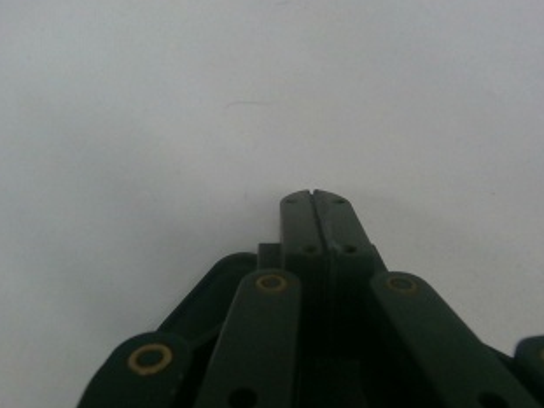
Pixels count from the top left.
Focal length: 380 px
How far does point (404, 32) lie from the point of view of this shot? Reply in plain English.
That's 4.9 inches.

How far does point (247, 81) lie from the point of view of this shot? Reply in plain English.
That's 4.9 inches.

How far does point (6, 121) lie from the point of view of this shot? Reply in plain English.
That's 5.0 inches.

